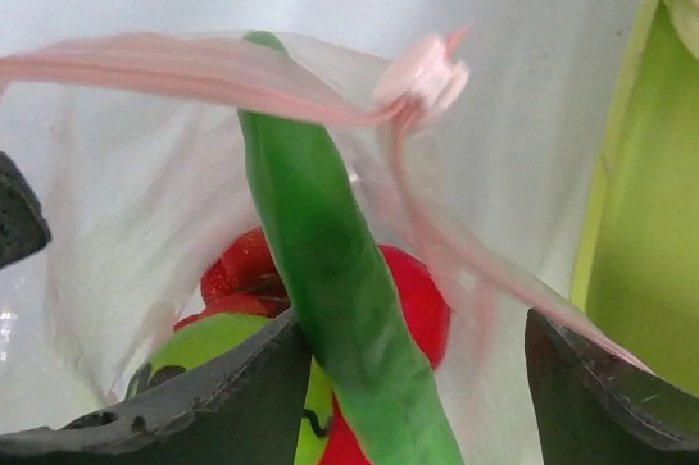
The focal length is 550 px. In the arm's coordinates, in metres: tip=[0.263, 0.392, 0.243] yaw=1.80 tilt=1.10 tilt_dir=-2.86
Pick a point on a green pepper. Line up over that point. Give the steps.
Green pepper: at (341, 319)
Going straight down, the gripper lands at: (455, 353)
Gap right in the picture ≈ -0.017 m
Gap up in the picture ≈ -0.001 m
Picture right, in the arm's axes = (cos(yaw), sin(yaw)) = (cos(1.80), sin(1.80)) = (-0.227, 0.974)
Picture up, in the arm's axes = (-sin(yaw), cos(yaw)) = (-0.974, -0.227)
Move = gap right × picture right + gap up × picture up = -0.017 × (-0.227, 0.974) + (-0.001) × (-0.974, -0.227) = (0.005, -0.016) m
New position = tip + move = (0.263, 0.392) + (0.005, -0.016) = (0.268, 0.376) m
Length of the move = √(0.005² + (-0.016)²) = 0.017 m
Lined up before the move (within 0.02 m)? 0.017 < 0.02, so yes
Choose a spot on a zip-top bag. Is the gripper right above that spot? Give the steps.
Zip-top bag: at (118, 192)
Going straight down, the gripper lands at: (455, 353)
Gap right in the picture ≈ -0.238 m
Gap up in the picture ≈ 0.113 m
Picture right, in the arm's axes = (cos(yaw), sin(yaw)) = (cos(1.80), sin(1.80)) = (-0.227, 0.974)
Picture up, in the arm's axes = (-sin(yaw), cos(yaw)) = (-0.974, -0.227)
Move = gap right × picture right + gap up × picture up = -0.238 × (-0.227, 0.974) + 0.113 × (-0.974, -0.227) = (-0.056, -0.257) m
New position = tip + move = (0.263, 0.392) + (-0.056, -0.257) = (0.207, 0.135) m
Length of the move = √((-0.056)² + (-0.257)²) = 0.263 m
Lined up (within 0.02 m)? 0.263 ≥ 0.02, so no
